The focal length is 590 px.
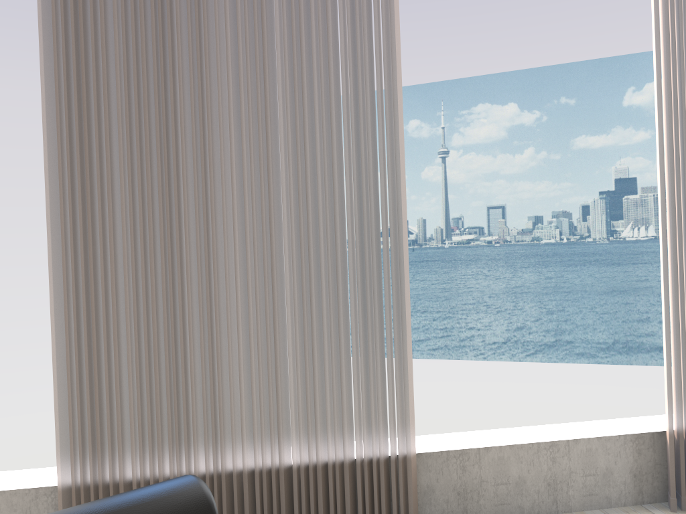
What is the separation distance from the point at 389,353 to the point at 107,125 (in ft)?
3.71

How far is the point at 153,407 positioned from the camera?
1844 millimetres

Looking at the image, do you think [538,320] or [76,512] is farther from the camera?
[538,320]

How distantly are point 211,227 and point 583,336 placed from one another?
29923 mm

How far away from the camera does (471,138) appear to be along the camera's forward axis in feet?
101

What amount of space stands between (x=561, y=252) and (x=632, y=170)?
499 cm

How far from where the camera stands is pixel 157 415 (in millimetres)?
1834

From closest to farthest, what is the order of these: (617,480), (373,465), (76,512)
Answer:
1. (76,512)
2. (373,465)
3. (617,480)

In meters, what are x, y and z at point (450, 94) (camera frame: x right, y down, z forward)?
(5.62, -8.49, 31.06)

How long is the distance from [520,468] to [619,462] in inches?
14.8

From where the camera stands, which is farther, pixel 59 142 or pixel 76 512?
pixel 59 142

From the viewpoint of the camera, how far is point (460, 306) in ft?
102

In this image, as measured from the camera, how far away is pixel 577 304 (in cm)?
2901

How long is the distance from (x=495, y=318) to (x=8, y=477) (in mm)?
29971

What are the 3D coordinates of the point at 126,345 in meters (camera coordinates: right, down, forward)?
(-0.66, 0.27, 1.82)

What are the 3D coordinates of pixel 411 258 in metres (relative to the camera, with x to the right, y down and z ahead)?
(3.70, 0.09, 32.01)

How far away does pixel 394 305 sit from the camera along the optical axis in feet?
6.37

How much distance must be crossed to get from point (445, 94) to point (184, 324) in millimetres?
31142

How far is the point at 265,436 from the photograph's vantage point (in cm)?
189

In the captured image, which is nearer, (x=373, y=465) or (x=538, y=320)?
(x=373, y=465)

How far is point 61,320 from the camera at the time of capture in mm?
1810

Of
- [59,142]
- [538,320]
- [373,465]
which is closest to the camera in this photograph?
[59,142]

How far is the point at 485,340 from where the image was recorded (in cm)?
3067
